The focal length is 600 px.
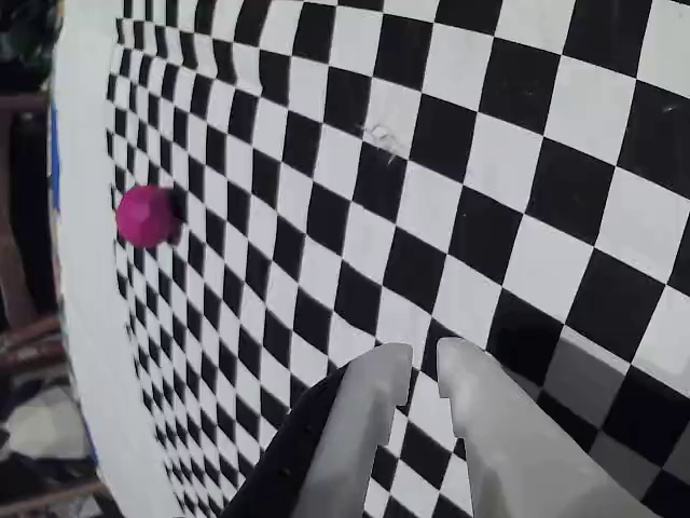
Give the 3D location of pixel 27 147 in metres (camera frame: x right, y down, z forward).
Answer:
(-0.628, -0.187, 0.828)

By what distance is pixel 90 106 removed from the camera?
0.390 meters

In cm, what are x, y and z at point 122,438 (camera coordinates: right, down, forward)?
(-26.5, 18.3, 50.8)

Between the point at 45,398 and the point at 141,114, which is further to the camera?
the point at 45,398

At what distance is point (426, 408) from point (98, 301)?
0.377 metres

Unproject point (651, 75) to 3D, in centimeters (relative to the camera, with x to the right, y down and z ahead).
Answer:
(5.7, -3.8, 11.0)

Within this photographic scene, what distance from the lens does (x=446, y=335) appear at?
0.551ft

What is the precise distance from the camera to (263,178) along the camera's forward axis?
0.728 feet

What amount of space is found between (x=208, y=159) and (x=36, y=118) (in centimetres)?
78.7

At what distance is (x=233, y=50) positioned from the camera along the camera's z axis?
218mm

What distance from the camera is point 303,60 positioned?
19.0cm

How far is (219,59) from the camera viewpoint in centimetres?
23.1

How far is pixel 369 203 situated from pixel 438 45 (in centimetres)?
5.5

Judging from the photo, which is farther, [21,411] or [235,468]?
[21,411]

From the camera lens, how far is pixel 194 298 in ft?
0.968

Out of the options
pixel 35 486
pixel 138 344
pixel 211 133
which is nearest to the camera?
pixel 211 133

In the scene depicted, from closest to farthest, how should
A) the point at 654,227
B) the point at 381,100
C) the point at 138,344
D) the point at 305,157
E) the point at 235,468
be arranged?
the point at 654,227, the point at 381,100, the point at 305,157, the point at 235,468, the point at 138,344

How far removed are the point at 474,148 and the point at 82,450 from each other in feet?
4.534

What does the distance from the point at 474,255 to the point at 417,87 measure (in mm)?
49

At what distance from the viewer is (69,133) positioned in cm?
44.8

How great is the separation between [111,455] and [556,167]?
0.637 metres

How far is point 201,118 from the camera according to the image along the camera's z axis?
0.251m

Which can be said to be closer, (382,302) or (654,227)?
(654,227)
